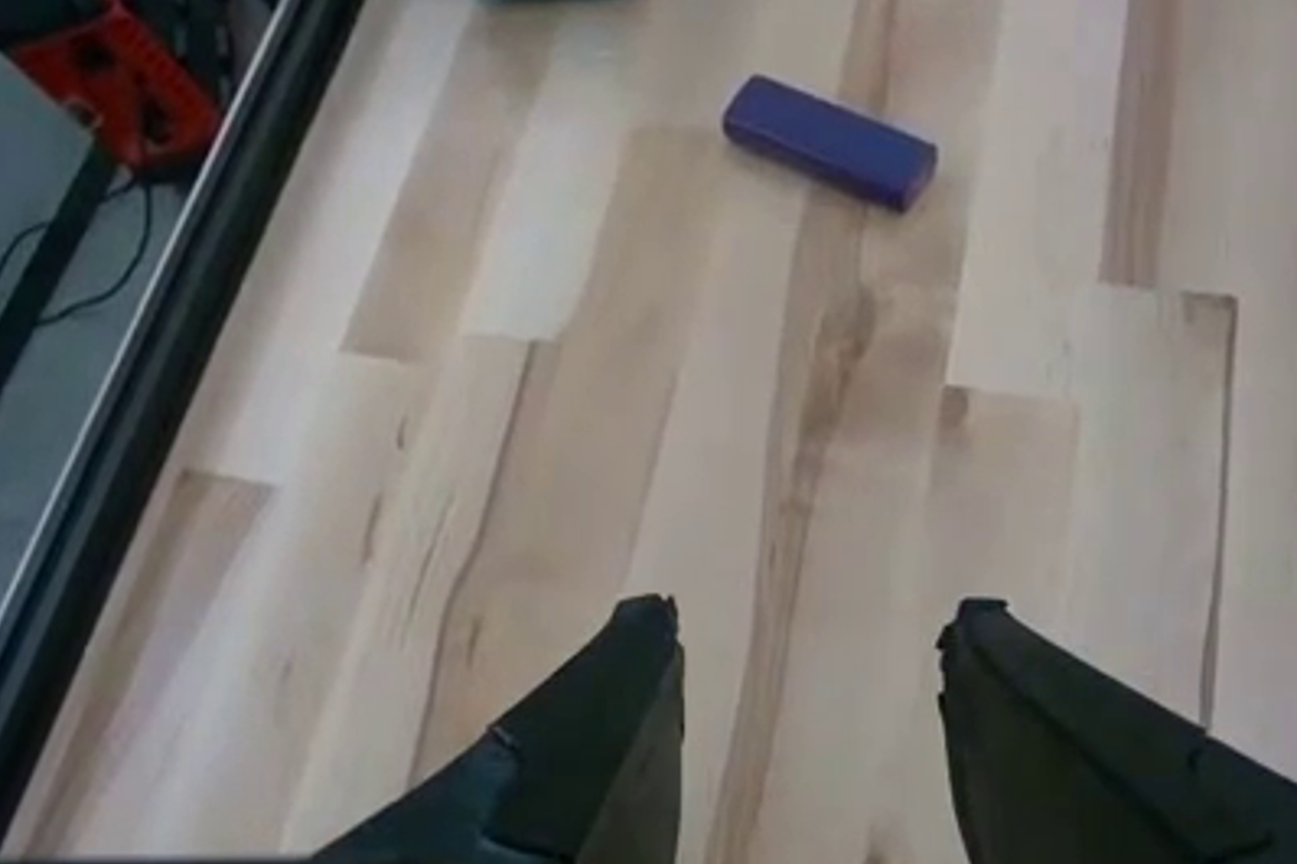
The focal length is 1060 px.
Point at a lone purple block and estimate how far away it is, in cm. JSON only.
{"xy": [829, 141], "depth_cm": 37.2}
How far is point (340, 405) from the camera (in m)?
0.382
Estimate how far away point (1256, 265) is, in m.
0.341
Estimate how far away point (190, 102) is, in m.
1.447
